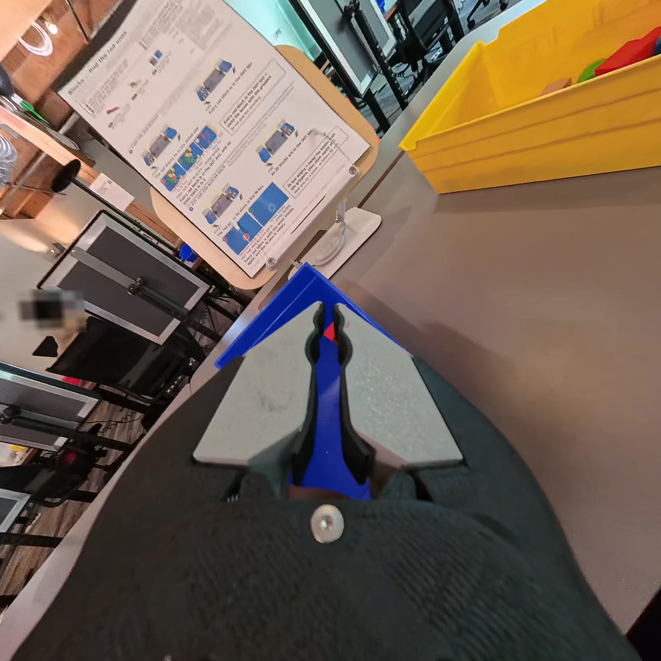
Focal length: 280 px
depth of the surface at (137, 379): 200.9 cm.
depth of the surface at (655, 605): 14.3 cm.
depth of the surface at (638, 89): 21.4 cm.
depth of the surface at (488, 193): 38.2 cm.
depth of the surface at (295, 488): 31.6 cm.
